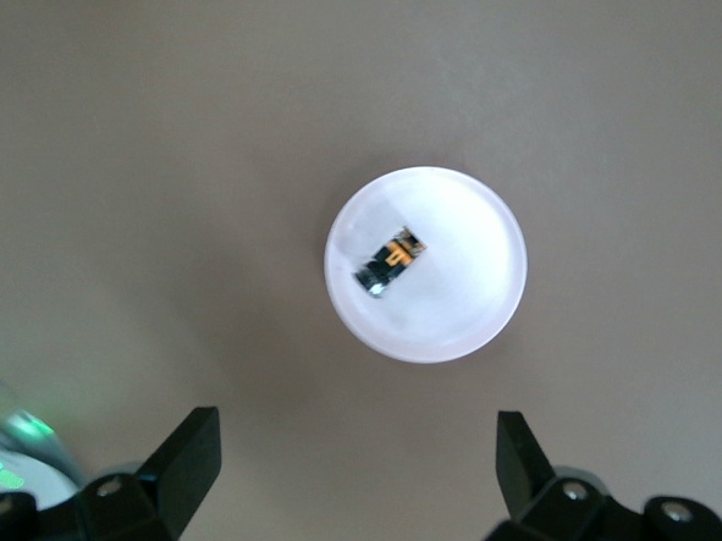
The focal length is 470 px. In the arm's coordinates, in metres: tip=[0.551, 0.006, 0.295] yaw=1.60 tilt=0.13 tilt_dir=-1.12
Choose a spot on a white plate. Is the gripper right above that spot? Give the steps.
White plate: at (457, 296)
Spot straight below the gripper: (414, 261)
Error right in the image ≈ 0.040 m
Error up in the image ≈ -0.032 m
Image right, in the arm's axes = (cos(yaw), sin(yaw)) = (cos(1.60), sin(1.60)) = (-0.029, 1.000)
Image up, in the arm's axes = (-sin(yaw), cos(yaw)) = (-1.000, -0.029)
Move = error right × image right + error up × image up = 0.040 × (-0.029, 1.000) + (-0.032) × (-1.000, -0.029) = (0.031, 0.041) m
New position = tip + move = (0.551, 0.006) + (0.031, 0.041) = (0.582, 0.047) m
Length of the move = √(0.031² + 0.041²) = 0.051 m
Lined up (within 0.02 m)? 0.051 ≥ 0.02, so no
